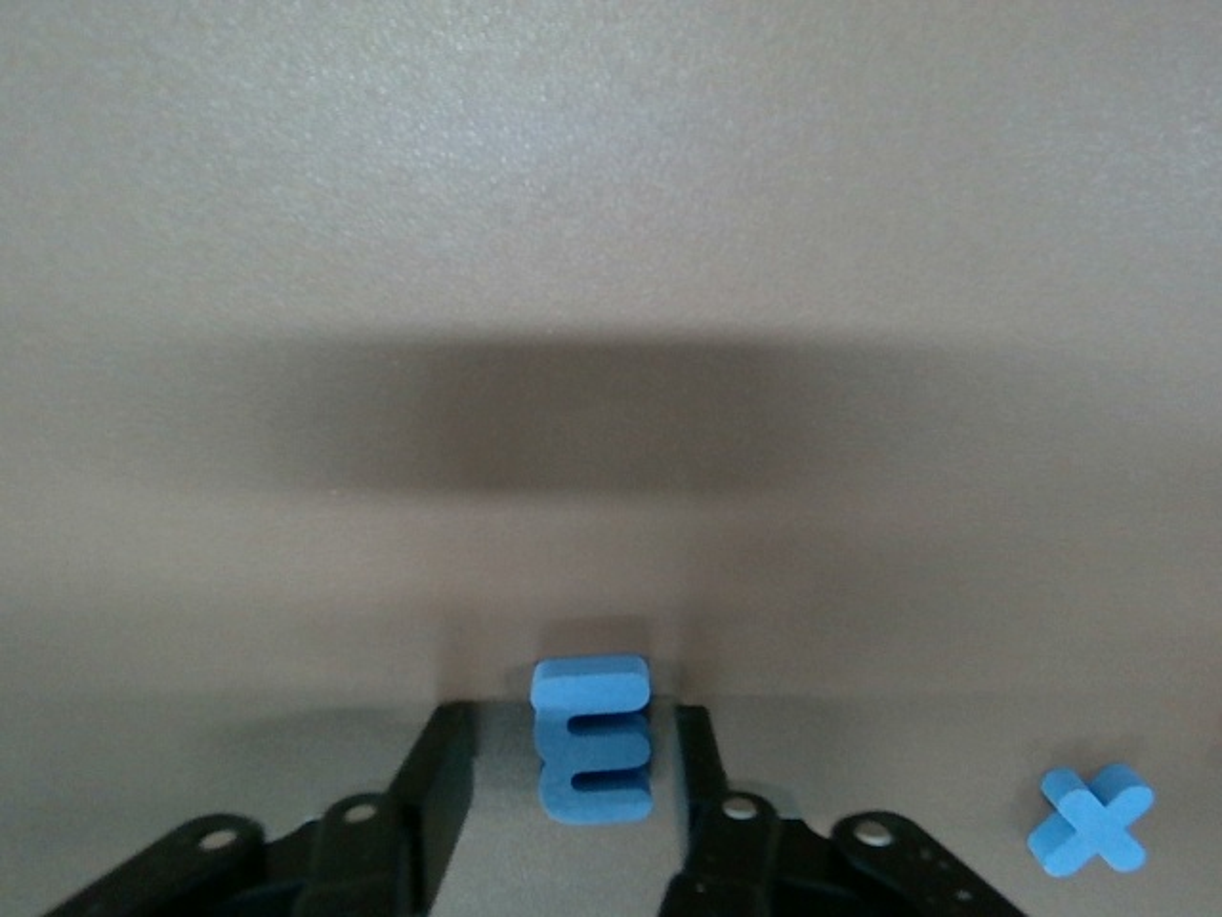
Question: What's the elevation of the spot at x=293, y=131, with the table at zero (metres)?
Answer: It's 0.000 m up.

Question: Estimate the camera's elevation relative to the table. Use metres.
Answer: It's 0.135 m up.

